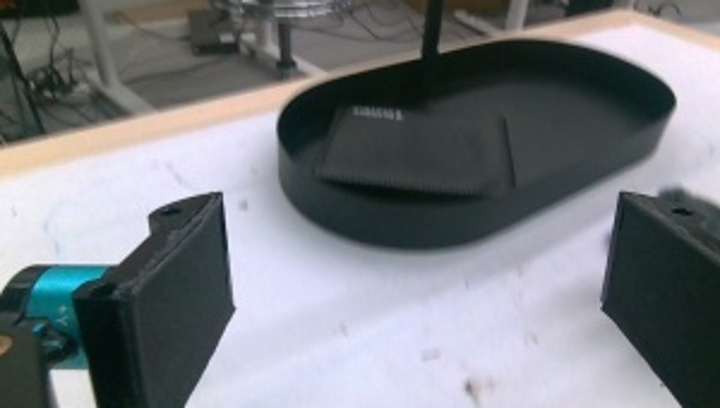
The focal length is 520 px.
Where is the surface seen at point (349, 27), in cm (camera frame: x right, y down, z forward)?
(-4.6, -77.9, 231.5)

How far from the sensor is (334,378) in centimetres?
20.3

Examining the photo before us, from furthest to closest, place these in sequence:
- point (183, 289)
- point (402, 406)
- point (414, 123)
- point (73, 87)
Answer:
1. point (73, 87)
2. point (414, 123)
3. point (402, 406)
4. point (183, 289)

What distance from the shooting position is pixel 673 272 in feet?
0.27

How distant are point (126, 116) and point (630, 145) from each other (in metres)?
1.54

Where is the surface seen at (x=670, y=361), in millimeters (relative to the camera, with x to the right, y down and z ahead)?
(51, 26, 84)

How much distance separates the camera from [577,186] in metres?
0.30

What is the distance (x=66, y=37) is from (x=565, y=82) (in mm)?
2191

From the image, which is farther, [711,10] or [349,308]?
[711,10]

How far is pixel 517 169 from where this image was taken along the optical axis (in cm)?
33.2

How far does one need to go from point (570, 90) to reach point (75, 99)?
65.05 inches

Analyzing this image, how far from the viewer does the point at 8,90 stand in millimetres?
1338

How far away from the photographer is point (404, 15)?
2.47m

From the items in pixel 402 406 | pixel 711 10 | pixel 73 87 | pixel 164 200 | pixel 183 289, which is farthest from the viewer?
pixel 711 10

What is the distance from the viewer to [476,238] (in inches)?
10.53

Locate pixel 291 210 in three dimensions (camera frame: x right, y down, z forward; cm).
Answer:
(-3.7, 0.3, 28.7)

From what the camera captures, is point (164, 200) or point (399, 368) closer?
point (399, 368)

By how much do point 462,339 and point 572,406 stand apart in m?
0.05

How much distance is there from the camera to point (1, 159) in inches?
12.41

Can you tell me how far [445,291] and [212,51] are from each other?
79.45 inches

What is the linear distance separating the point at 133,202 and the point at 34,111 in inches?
53.85

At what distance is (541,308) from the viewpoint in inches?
9.31
